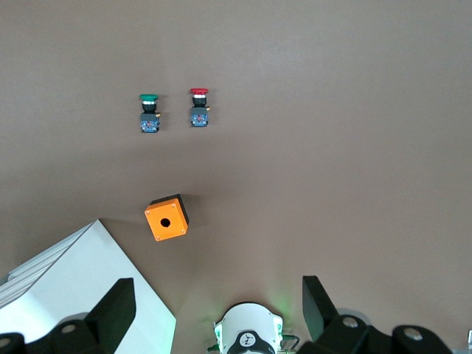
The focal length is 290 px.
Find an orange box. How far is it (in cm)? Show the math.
Location: (166, 214)
Endpoints: (149, 224), (185, 212)
Size in the image = √((185 - 149)² + (224 - 212)²) = 38 px
Real size ≈ 8.4 cm
Depth = focal length × real size / size in the image = 290 × 8.4 / 38 = 64.1 cm
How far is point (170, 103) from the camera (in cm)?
62.0
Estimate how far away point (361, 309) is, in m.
0.795
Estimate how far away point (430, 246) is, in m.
0.740
